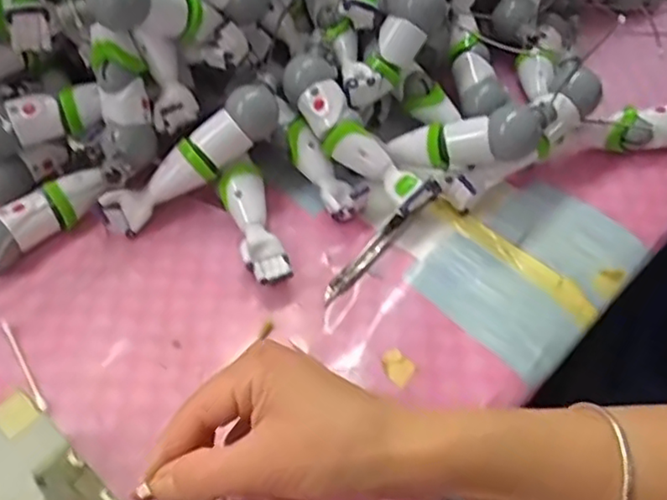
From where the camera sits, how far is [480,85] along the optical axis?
51.0cm

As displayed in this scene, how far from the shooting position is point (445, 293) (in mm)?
418

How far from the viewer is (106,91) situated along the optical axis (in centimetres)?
43.8

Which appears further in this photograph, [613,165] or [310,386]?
[613,165]

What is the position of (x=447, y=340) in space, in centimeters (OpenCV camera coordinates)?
(7.0, 5.5, 39.8)

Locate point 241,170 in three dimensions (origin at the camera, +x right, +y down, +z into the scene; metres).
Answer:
(-0.064, -0.055, 0.454)

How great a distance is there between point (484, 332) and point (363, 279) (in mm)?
85

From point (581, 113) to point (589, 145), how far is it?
3.3 cm

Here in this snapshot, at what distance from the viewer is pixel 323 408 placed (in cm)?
28.0

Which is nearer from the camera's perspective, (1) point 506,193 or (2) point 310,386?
(2) point 310,386

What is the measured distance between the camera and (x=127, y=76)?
43.5cm

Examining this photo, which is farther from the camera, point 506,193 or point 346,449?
point 506,193

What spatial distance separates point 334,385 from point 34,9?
31.5 cm

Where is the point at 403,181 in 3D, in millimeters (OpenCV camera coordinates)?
(46, -46, 436)

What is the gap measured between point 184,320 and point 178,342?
1.6 centimetres

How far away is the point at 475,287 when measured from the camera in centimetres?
42.4

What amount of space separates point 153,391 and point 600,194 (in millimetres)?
334

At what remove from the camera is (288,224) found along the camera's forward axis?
462 millimetres

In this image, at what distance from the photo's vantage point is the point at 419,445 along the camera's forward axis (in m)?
0.277

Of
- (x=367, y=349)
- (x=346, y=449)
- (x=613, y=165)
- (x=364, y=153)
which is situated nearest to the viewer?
(x=346, y=449)

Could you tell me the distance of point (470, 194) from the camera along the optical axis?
44.7 cm

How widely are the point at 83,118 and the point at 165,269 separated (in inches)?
4.73

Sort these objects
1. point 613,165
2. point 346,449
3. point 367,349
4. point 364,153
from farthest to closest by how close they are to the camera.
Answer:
point 613,165 > point 364,153 > point 367,349 > point 346,449
